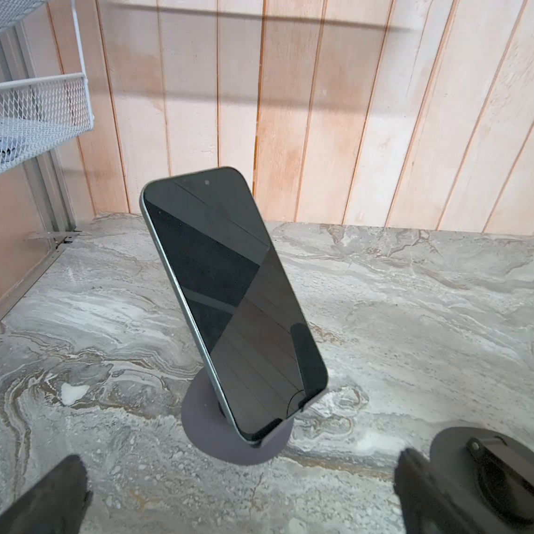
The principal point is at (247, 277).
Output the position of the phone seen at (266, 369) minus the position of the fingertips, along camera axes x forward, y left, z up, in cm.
[8.7, -1.6, 0.8]

